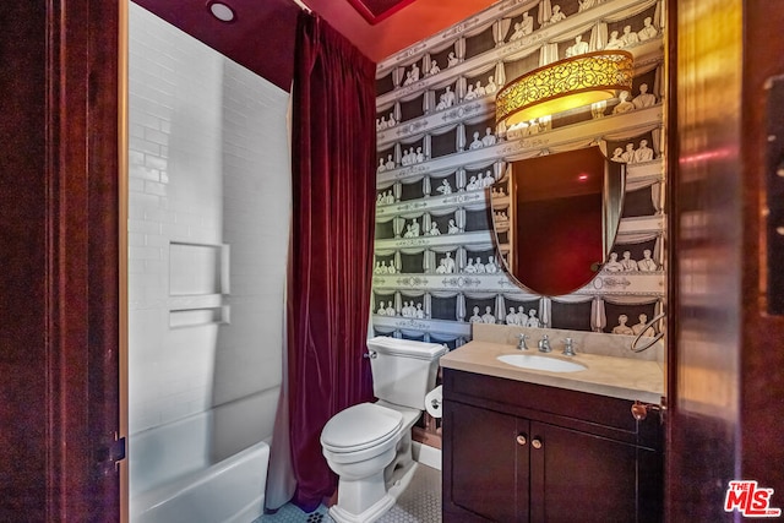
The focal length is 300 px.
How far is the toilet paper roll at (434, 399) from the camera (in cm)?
166.4
